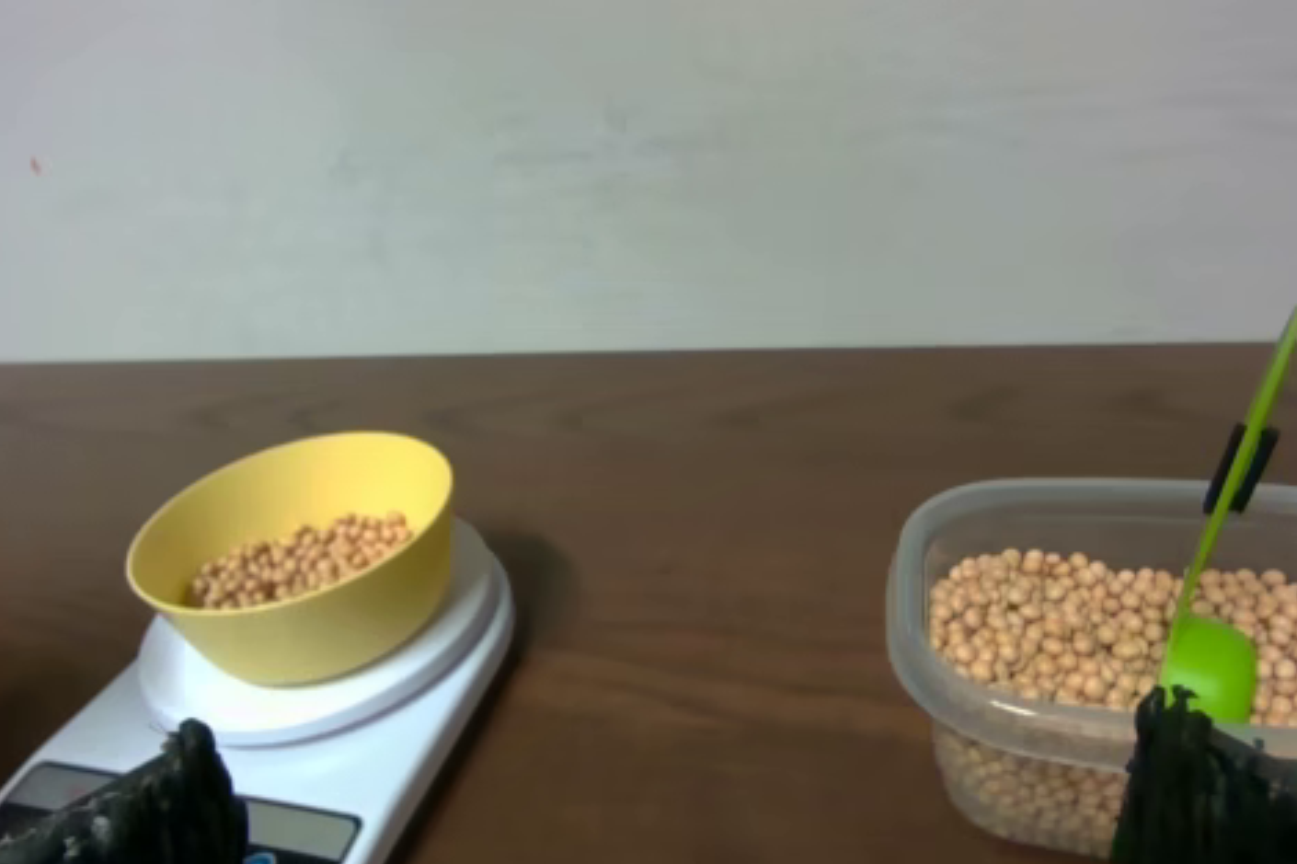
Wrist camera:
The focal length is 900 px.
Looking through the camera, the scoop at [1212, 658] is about 24 cm away.
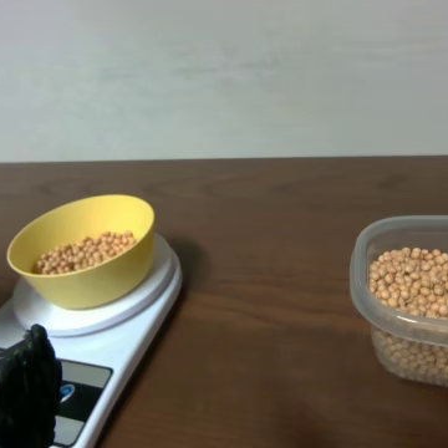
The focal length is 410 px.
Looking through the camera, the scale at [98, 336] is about 31 cm away.
